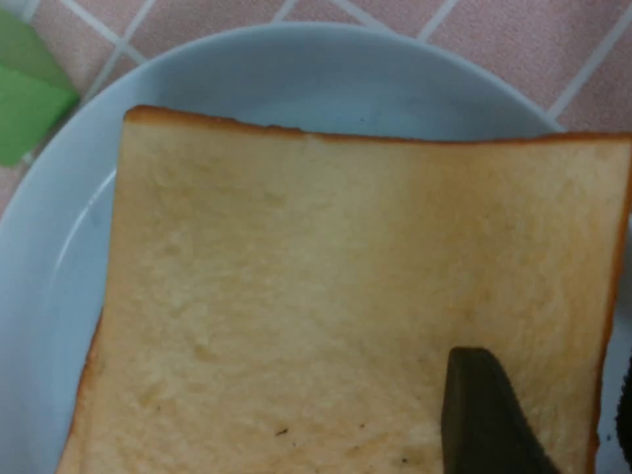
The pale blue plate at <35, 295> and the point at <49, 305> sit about 0.5 centimeters from each other.
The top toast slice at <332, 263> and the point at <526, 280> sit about 4.1 centimeters from each other.
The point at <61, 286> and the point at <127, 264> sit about 5.6 centimeters from each other.
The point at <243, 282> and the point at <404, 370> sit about 4.1 centimeters from each other.
